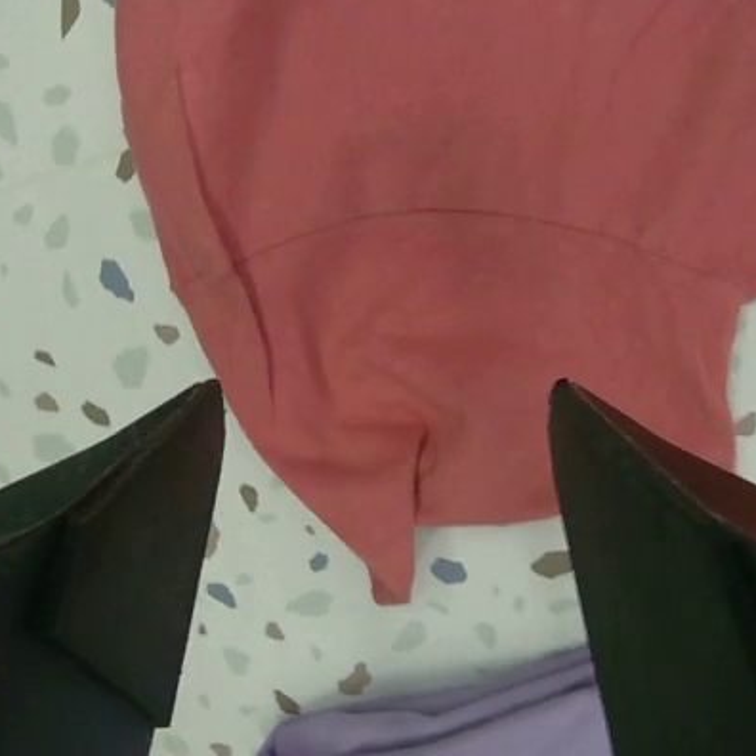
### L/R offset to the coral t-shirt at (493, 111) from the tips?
right by 1.5 in

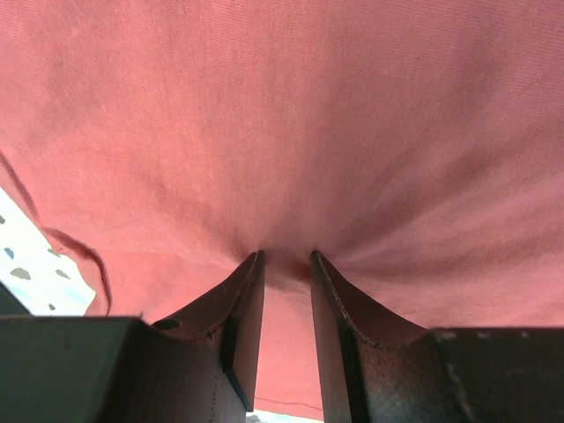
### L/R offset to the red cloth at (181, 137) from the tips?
left by 1.5 in

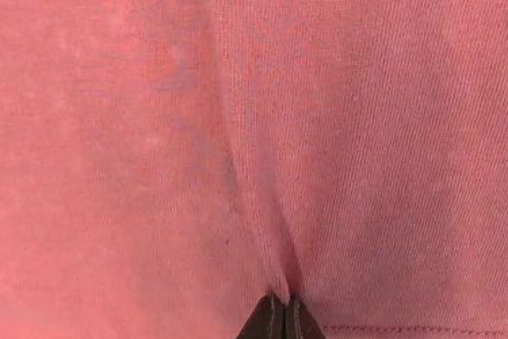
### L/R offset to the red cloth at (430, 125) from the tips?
right by 1.4 in

